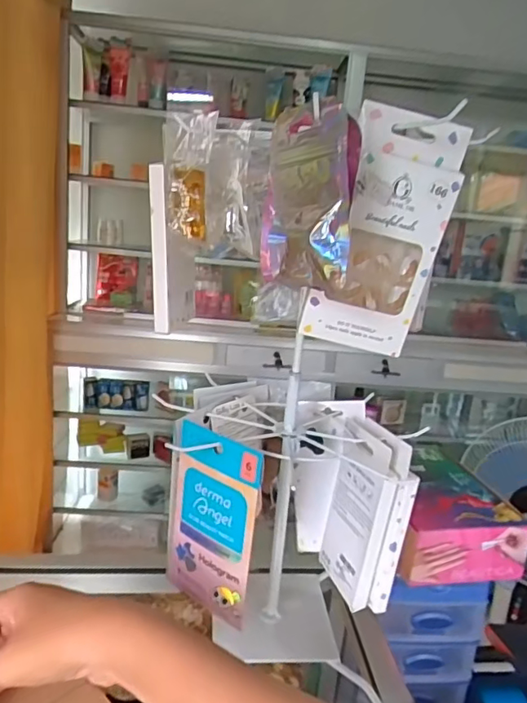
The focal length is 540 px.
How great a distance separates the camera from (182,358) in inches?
74.63

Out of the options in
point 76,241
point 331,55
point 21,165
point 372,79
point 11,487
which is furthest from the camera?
point 372,79

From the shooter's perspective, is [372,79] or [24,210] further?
[372,79]

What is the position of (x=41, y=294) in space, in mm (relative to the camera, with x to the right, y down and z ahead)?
(-672, -174, 1632)

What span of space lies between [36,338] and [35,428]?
26.8cm

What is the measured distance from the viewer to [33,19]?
1351mm

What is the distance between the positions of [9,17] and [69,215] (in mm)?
764

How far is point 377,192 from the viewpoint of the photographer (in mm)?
321

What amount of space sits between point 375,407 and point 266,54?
1272 millimetres

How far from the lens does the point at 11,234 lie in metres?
1.357

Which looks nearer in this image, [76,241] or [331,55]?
[331,55]

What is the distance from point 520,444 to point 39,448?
1.349 metres

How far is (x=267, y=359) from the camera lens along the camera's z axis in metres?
1.819

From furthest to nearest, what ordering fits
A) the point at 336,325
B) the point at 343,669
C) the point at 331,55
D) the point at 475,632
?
the point at 331,55, the point at 475,632, the point at 343,669, the point at 336,325

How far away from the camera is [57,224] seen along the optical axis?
179.0 cm

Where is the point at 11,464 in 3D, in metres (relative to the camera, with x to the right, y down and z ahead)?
(-0.695, 0.311, 1.485)

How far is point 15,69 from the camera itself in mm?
1302

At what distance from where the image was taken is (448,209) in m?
0.323

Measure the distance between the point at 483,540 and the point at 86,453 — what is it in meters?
1.859

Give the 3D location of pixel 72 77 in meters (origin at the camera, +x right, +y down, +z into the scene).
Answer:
(-0.632, -0.904, 1.782)

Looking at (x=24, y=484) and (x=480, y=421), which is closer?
(x=24, y=484)

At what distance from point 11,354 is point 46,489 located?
21.15 inches

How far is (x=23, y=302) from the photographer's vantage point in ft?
4.807
